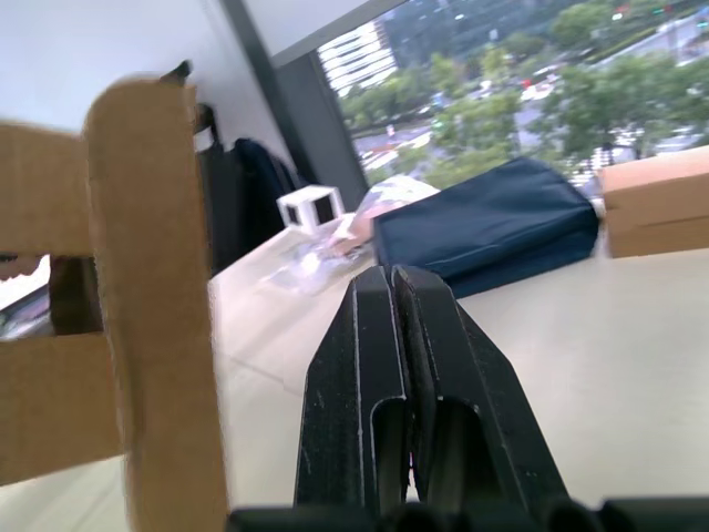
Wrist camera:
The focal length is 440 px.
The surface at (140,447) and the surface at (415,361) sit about 2.4 inches from each other.
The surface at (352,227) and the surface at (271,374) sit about 9.7 inches from each other.
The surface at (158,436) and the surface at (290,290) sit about 19.3 inches from each other.
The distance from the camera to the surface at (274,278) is 24.8 inches.
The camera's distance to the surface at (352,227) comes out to 23.4 inches.
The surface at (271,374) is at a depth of 16.5 inches.
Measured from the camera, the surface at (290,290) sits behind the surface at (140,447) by 19.3 inches.
